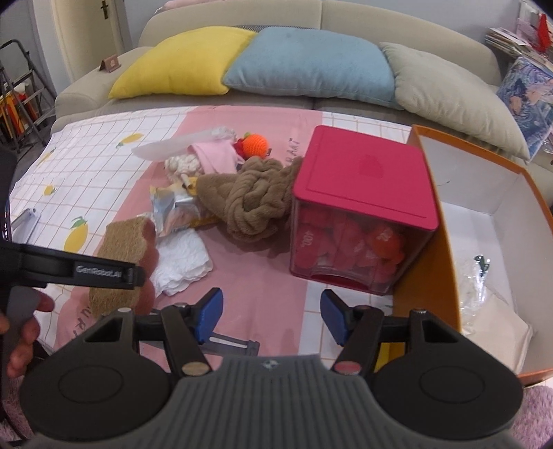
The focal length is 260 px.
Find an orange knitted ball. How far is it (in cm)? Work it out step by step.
Pixel: (254, 145)
Endpoints: (242, 146), (268, 145)
Apparent span = sqrt((268 - 242)^2 + (146 - 145)^2) = 26 px
Physical span: about 4.0 cm
Depth = focal length * physical span / apparent span = 260 * 4.0 / 26 = 40.0 cm
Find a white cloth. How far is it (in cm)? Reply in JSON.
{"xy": [185, 262], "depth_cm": 26.9}
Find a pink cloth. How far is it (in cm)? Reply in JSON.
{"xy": [217, 156], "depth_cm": 32.5}
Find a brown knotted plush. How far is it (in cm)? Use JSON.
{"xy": [252, 200], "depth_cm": 26.0}
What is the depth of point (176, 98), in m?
0.60
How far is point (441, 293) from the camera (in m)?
0.15
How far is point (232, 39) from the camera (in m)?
0.62
